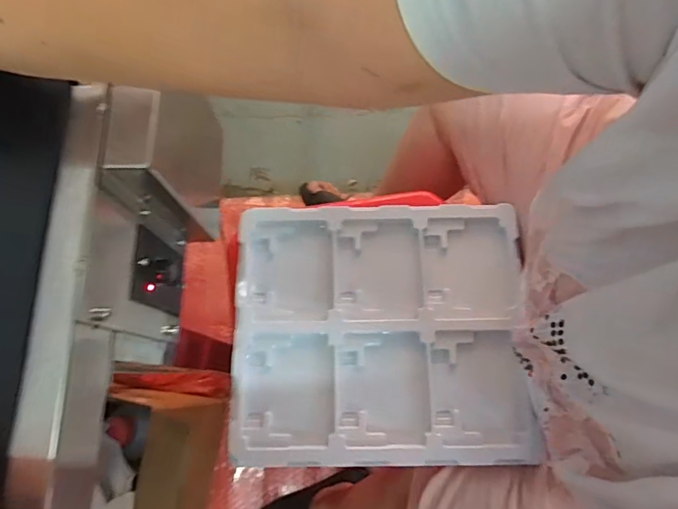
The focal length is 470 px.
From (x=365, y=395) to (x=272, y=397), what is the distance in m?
0.100

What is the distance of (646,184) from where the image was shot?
0.186 meters

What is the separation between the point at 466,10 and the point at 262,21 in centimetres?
9.3

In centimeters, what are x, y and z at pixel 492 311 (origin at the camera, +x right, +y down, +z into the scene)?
(16.9, 6.3, 51.7)

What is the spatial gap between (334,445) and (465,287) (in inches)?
8.74

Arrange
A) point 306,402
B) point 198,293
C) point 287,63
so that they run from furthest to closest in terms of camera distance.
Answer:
point 198,293 > point 306,402 > point 287,63

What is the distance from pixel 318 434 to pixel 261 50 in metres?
0.389

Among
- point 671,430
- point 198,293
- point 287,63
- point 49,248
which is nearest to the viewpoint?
point 671,430

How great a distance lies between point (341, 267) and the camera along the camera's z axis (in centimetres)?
53.9

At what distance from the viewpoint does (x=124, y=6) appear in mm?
214

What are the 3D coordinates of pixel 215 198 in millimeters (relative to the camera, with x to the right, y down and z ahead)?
(-289, -130, 1097)

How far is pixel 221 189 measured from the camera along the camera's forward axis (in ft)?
3.591

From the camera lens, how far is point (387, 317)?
1.702 feet

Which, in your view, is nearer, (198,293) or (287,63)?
(287,63)

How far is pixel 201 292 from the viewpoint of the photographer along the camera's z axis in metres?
1.020

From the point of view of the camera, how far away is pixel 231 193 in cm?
110.3

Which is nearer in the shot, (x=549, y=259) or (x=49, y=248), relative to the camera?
(x=549, y=259)

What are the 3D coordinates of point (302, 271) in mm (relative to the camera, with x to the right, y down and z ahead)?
(-41, 20, 537)

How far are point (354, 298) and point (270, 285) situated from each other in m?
0.097

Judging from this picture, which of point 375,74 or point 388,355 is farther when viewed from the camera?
point 388,355

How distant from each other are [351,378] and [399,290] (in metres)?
0.112

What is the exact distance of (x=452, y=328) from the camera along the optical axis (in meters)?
0.507

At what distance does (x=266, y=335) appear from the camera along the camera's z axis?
512 millimetres
